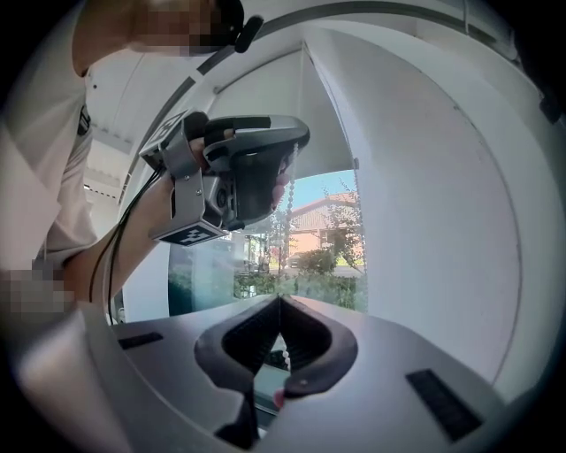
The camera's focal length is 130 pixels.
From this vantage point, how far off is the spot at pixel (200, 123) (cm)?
11.7cm
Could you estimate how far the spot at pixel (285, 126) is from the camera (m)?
0.119m
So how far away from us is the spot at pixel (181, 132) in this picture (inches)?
4.2in
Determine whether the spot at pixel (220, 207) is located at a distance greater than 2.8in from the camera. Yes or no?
yes
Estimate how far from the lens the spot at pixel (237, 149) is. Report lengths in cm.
12.2cm
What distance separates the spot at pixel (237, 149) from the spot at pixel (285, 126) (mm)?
56mm
